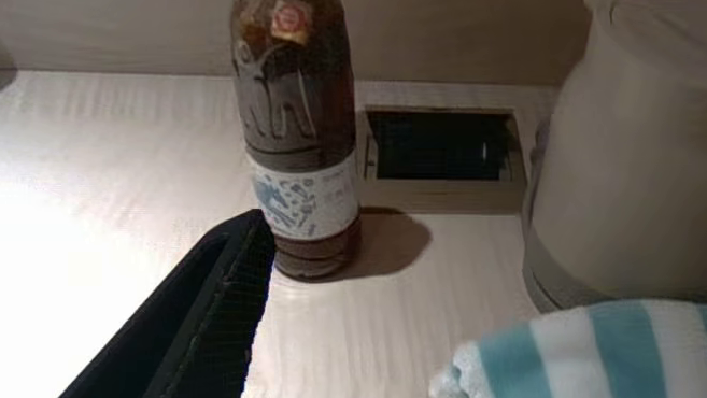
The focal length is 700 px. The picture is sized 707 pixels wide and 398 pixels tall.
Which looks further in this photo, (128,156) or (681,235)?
(128,156)

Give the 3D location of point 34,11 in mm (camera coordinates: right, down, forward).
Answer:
(-249, -147, 625)

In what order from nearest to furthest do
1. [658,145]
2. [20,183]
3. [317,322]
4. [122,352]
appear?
[122,352]
[658,145]
[317,322]
[20,183]

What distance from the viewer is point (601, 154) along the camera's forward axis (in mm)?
348

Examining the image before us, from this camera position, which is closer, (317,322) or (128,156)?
(317,322)

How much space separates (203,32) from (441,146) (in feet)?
0.73

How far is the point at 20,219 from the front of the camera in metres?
0.53

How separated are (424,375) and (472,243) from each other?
11.7 cm

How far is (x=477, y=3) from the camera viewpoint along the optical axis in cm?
58.7

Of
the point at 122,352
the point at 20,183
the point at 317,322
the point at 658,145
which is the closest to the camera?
the point at 122,352

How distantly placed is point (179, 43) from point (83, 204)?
16.8 cm

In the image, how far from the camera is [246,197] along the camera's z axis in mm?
531

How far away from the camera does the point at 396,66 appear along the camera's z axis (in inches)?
24.70

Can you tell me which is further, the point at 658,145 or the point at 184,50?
the point at 184,50

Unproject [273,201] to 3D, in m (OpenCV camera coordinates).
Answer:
(-0.045, 0.003, 0.425)

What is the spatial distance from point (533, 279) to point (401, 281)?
0.09m

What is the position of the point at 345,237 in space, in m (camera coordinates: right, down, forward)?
(-0.004, 0.025, 0.452)

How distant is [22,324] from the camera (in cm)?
45.3

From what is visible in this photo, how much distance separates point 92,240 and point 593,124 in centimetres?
34.1

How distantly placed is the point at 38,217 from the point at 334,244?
0.22 metres

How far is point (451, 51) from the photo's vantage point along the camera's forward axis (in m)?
0.62

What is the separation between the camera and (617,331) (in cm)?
32.7

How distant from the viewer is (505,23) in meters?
0.59
